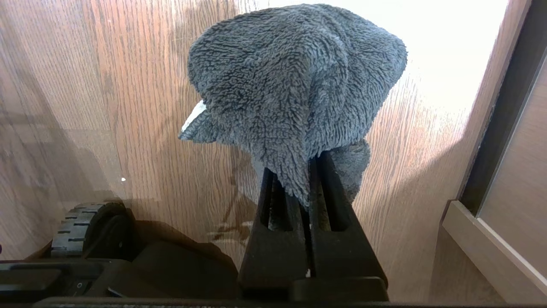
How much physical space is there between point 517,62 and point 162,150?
2.092ft

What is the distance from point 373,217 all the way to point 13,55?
0.703 metres

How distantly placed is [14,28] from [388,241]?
78.3 cm

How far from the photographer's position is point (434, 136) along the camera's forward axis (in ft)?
1.695

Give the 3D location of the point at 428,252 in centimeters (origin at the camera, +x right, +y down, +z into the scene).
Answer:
(36.6, 22.8, 64.9)

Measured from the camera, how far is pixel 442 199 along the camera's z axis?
590mm

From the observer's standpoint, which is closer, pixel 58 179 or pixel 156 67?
pixel 156 67

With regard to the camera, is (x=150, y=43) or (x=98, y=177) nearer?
(x=150, y=43)

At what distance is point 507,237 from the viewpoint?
50.5cm

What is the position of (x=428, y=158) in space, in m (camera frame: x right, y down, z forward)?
(0.301, 0.005, 0.537)

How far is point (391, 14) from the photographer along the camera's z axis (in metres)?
0.415

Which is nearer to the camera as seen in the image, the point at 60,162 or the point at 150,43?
the point at 150,43

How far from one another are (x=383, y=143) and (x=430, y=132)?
0.300 ft

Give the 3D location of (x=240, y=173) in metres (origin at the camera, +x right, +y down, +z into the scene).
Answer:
(-0.064, 0.033, 0.523)

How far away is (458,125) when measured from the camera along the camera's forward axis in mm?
516

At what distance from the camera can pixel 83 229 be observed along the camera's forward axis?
44.3 cm

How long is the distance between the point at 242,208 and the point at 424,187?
1.236 feet

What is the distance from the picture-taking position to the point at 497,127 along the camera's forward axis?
20.14 inches

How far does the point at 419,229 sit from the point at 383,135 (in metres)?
0.261

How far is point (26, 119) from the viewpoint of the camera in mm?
480

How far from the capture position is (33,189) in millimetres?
542
